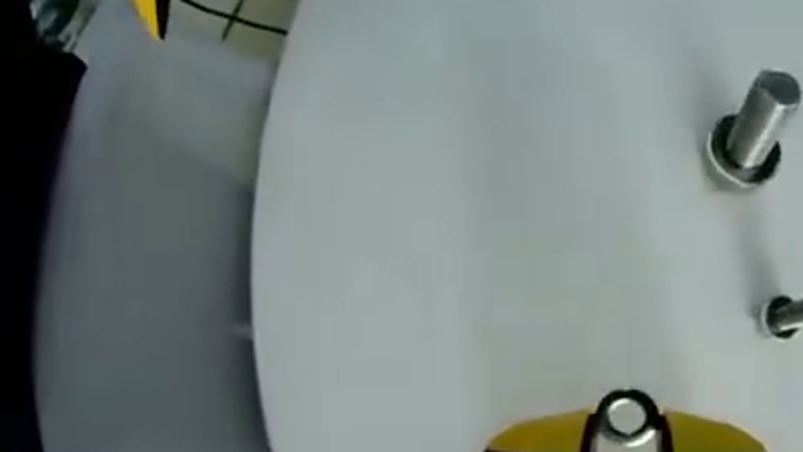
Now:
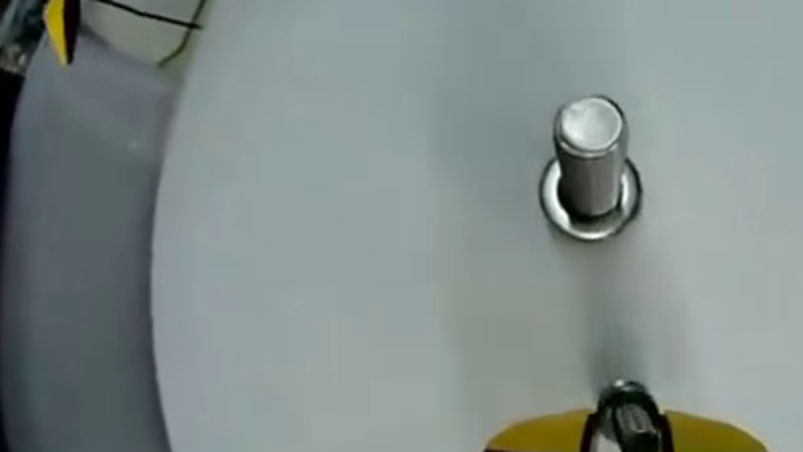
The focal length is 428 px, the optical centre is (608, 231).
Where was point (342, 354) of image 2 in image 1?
[517, 298]
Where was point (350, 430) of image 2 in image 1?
[523, 370]
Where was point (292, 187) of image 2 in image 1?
[447, 155]
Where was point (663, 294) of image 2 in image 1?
[794, 230]
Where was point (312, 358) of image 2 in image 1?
[481, 306]
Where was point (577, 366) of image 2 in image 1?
[736, 288]
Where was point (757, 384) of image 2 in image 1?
out of view
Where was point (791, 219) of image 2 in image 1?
out of view
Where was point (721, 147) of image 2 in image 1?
out of view
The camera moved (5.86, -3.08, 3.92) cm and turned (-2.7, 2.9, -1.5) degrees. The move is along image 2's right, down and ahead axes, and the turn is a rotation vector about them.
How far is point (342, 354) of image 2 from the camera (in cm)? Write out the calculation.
In image 1: (517, 298)
Lens distortion: too large to triangulate
Depth by eye ≈ 14.6 cm
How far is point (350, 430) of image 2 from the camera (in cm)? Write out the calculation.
In image 1: (523, 370)
Lens distortion: too large to triangulate
Depth by eye ≈ 13.8 cm
